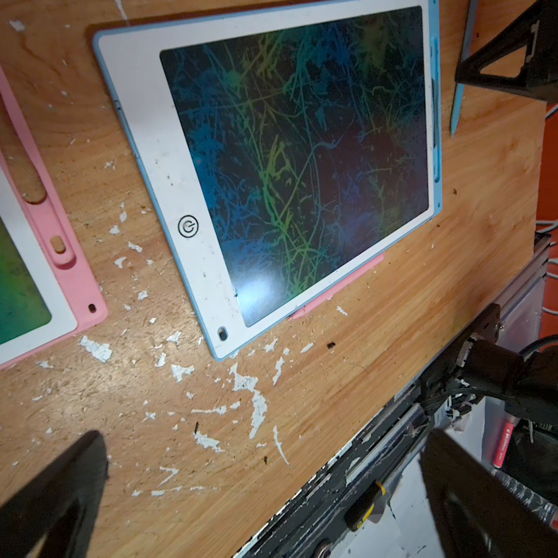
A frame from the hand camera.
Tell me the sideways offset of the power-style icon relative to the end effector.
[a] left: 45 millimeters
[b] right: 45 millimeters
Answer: a
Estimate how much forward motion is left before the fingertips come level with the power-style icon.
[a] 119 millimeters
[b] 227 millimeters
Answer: a
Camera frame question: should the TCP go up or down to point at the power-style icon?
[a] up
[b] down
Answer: a
